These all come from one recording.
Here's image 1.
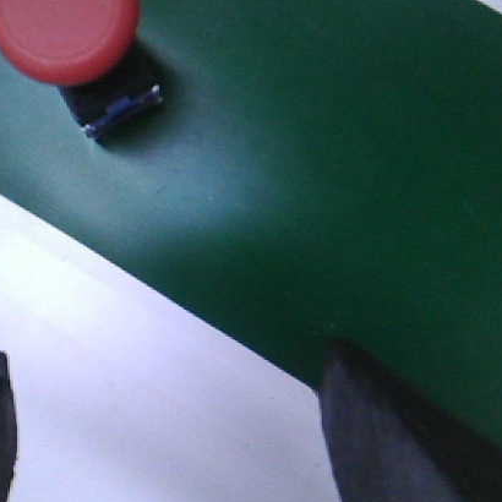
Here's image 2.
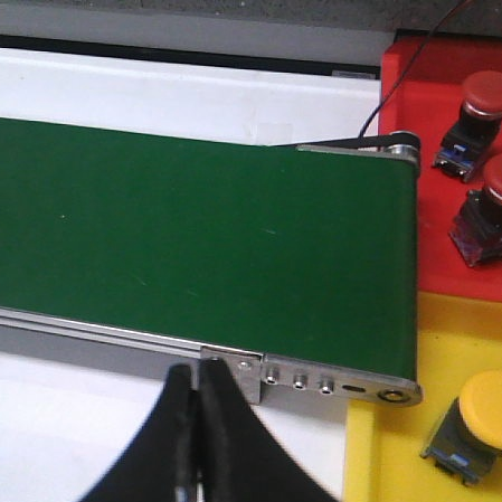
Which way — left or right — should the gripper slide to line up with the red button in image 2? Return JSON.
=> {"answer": "right"}
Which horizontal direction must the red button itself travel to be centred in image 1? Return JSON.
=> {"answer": "right"}
